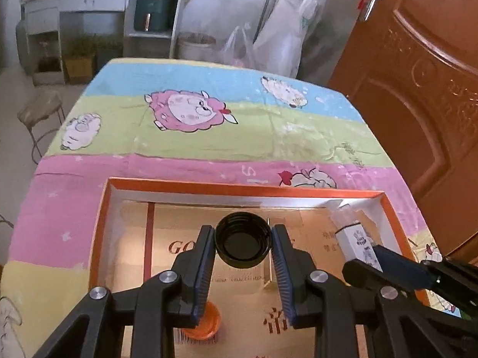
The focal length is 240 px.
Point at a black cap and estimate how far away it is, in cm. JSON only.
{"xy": [244, 238], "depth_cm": 12.5}
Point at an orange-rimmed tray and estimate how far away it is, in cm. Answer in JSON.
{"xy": [247, 189], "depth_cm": 20.8}
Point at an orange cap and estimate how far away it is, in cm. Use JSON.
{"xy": [208, 323], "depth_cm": 13.7}
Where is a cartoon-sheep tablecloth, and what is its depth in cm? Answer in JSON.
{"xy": [189, 106], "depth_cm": 32.1}
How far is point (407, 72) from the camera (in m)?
0.548
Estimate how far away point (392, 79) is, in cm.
61.1
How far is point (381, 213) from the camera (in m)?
0.250
